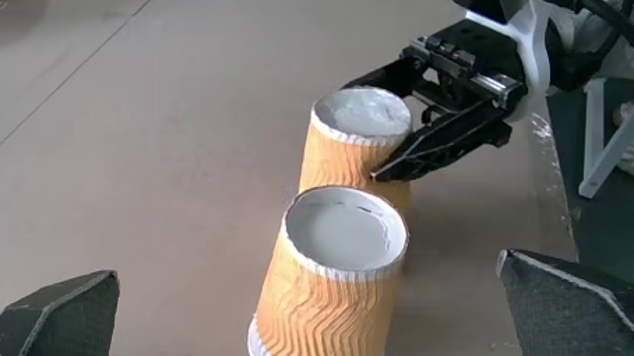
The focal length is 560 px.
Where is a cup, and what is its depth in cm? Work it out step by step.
Pixel: (317, 337)
Opposite edges: (267, 276), (391, 314)
Apparent size = √((391 - 267)² + (314 - 276)²) = 130 px
True size ≈ 5.5 cm
Distance from the camera = focal length · true size / apparent size = 560 · 5.5 / 130 = 23.7 cm
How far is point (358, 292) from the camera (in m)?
0.214
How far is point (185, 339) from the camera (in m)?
0.278
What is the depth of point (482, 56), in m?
0.283
